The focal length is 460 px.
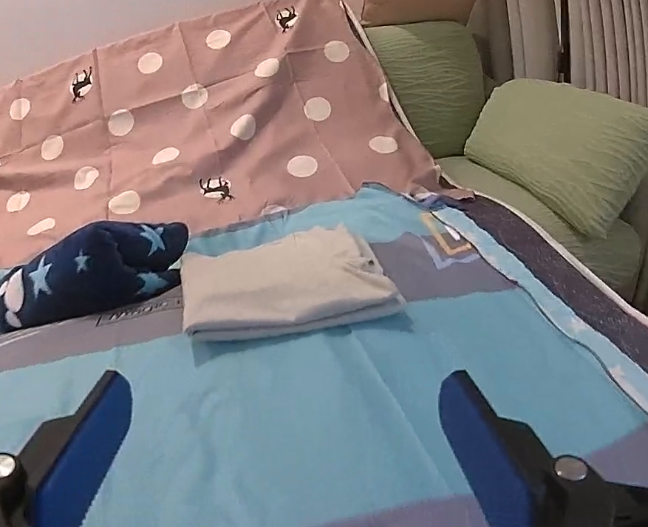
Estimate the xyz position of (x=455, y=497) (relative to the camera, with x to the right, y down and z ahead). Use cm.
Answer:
(9.0, 15.5, 26.4)

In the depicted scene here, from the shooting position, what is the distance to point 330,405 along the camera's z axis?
0.35 metres

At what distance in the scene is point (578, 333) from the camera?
0.46m

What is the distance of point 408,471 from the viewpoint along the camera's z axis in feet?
0.94

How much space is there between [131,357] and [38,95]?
102.6 cm

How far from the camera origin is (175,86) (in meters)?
1.07

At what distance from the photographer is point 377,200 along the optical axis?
79.0cm

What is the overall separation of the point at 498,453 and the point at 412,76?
1225 mm

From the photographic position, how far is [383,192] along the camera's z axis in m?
0.83

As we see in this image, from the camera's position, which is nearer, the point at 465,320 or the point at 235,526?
the point at 235,526

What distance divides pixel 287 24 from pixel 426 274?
906 mm

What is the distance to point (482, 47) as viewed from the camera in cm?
126.2

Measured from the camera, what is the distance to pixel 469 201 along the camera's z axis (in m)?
0.81

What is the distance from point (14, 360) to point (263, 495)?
0.34m

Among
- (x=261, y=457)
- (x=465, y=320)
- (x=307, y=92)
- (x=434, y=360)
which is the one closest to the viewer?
(x=261, y=457)

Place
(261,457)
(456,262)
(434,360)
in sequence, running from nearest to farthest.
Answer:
(261,457), (434,360), (456,262)

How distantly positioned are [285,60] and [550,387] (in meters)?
1.00

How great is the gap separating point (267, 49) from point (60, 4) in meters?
0.66

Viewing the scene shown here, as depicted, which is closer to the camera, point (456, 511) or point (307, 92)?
point (456, 511)

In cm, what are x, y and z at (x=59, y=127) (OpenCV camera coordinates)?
(-69.2, -36.0, 101.5)

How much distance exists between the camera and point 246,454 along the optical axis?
0.993 ft

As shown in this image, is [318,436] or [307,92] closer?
[318,436]

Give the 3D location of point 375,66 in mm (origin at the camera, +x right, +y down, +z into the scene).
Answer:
(145, -519, 1124)
